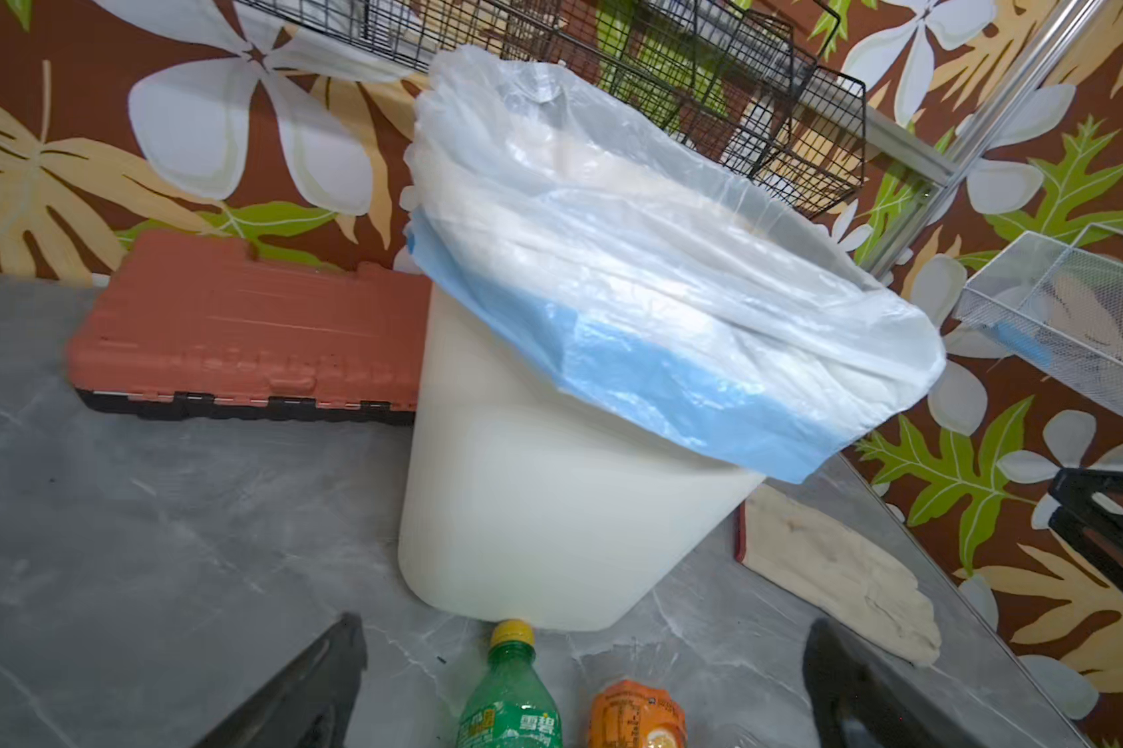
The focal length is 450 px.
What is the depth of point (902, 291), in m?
0.76
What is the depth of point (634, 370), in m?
0.14
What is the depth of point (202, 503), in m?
0.32
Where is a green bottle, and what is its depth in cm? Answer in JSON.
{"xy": [511, 724], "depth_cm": 24.6}
